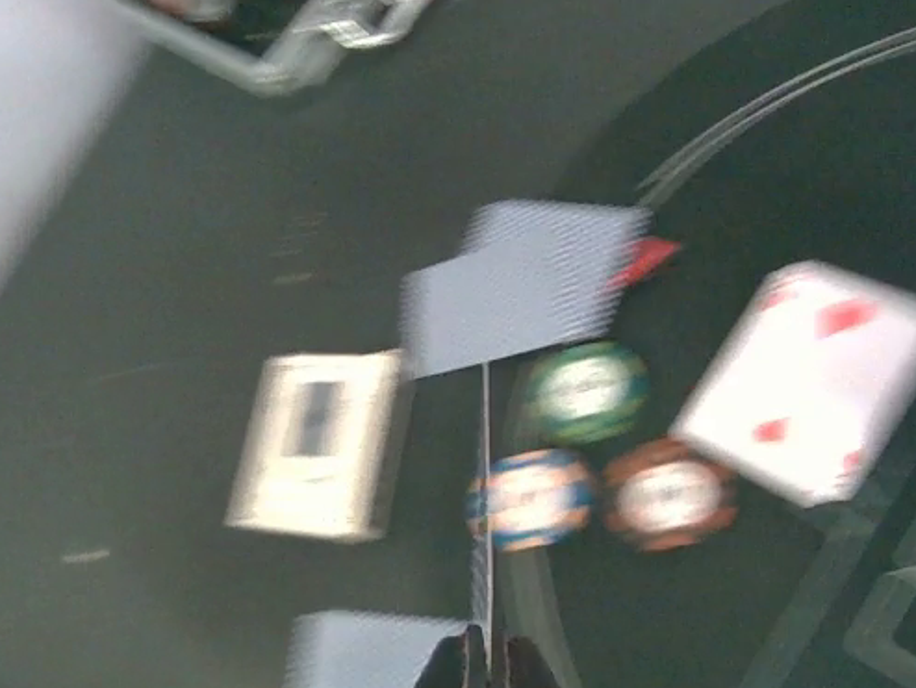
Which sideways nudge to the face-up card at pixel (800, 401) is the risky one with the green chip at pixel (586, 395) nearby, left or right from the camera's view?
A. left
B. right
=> A.
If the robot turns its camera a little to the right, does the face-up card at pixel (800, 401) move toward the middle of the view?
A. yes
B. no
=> A.
